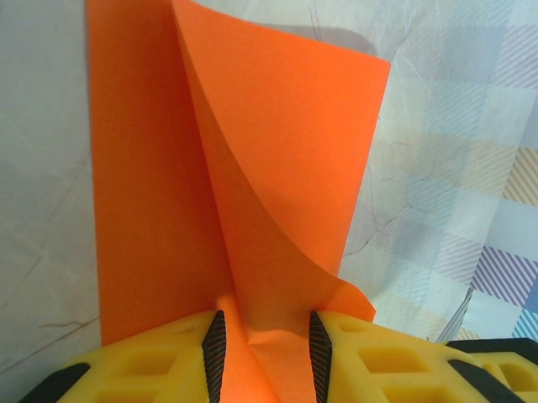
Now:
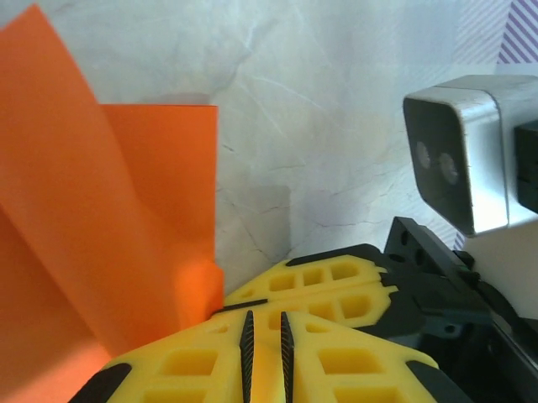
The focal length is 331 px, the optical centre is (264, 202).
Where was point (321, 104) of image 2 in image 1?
[432, 94]
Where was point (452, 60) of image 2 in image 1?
[513, 76]
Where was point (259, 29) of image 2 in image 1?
[415, 18]
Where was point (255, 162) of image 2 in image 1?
[388, 133]
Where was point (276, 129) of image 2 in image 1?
[405, 108]
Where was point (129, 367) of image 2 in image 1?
on the gripper
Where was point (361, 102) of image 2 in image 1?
[454, 99]
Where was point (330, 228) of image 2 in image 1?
[413, 211]
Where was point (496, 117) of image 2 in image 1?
out of view
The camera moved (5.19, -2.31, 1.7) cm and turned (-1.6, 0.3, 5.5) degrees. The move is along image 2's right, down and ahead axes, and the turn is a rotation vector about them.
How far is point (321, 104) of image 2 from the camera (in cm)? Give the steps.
Match in image 1: (432, 94)
Lens distortion: small
Without the rotation = (432, 94) rotated by (1.6, -0.3, -5.5) degrees = (420, 68)
Disparity in x = 420 - 321 = 99 px
Pixels from centre = 420 - 264 = 156 px
Depth = (focal length * move right - pixels from centre * move ahead) / disparity = (331 * 5.19 - 156 * 1.7) / 99 = (1717.89 - 265.2) / 99 = 1452.69 / 99 = 14.7 cm
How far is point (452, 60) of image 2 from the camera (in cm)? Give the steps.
Match in image 1: (513, 76)
Lens distortion: small
Without the rotation = (513, 76) rotated by (1.6, -0.3, -5.5) degrees = (500, 42)
Disparity in x = 500 - 452 = 48 px
Pixels from centre = 500 - 264 = 236 px
Depth = (focal length * move right - pixels from centre * move ahead) / disparity = (331 * 5.19 - 236 * 1.7) / 48 = (1717.89 - 401.2) / 48 = 1316.69 / 48 = 27.4 cm
